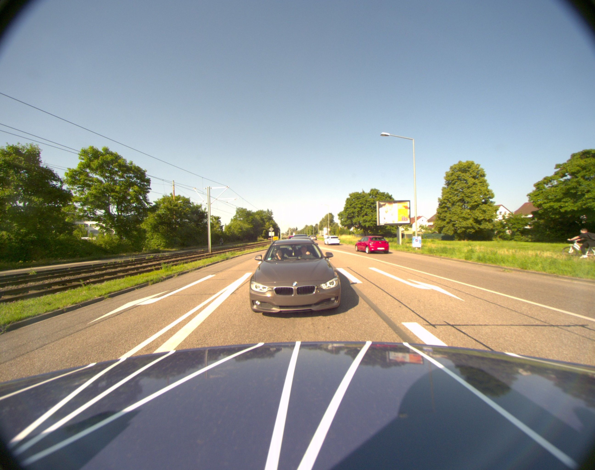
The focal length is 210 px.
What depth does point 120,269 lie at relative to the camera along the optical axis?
1331cm

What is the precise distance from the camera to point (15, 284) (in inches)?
372

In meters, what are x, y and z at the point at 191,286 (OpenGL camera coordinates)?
(-3.96, -1.80, -7.71)

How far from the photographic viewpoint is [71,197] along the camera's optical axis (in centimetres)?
1737

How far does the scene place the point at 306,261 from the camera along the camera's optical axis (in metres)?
5.13

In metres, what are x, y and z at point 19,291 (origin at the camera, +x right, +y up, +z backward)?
(-10.68, -2.08, -7.99)

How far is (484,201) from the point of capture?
126 ft

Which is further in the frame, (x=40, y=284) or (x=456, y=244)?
(x=456, y=244)

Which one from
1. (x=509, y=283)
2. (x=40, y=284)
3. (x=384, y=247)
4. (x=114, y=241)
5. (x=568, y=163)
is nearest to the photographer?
(x=509, y=283)

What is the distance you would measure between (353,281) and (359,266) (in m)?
3.77

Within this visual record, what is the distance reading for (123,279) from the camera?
9699mm

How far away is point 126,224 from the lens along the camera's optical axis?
930 inches

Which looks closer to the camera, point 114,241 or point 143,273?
point 143,273

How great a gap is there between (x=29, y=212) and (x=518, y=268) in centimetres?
3098

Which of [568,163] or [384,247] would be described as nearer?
[384,247]

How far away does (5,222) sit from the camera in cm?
1623

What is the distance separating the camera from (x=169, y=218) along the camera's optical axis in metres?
30.6

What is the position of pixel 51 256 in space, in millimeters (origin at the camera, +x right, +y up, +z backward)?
(-20622, -1588, -17425)

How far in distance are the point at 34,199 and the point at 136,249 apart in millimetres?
10908

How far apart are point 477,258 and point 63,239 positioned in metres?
31.5

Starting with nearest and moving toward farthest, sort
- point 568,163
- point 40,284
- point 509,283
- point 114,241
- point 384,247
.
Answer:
point 509,283 → point 40,284 → point 384,247 → point 114,241 → point 568,163

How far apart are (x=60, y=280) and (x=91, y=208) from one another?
16869 mm

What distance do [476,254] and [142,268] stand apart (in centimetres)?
2045
